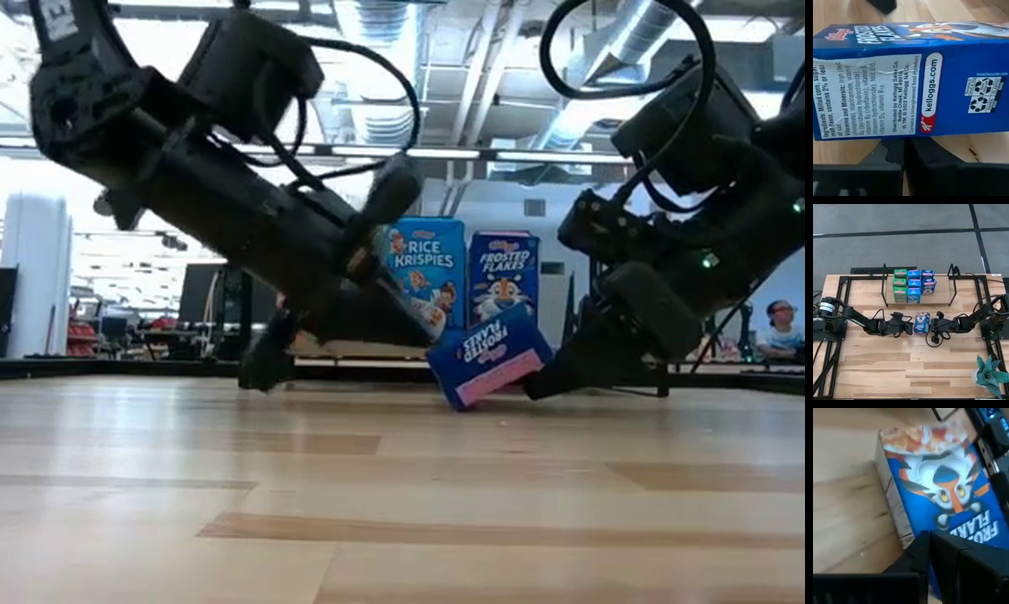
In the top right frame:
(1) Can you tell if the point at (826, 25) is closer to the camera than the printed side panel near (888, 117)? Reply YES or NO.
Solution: NO
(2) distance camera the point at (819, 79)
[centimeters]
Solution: 5.8 cm
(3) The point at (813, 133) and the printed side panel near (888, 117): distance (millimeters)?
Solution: 32 mm
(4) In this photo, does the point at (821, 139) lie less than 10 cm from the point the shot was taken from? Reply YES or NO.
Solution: YES
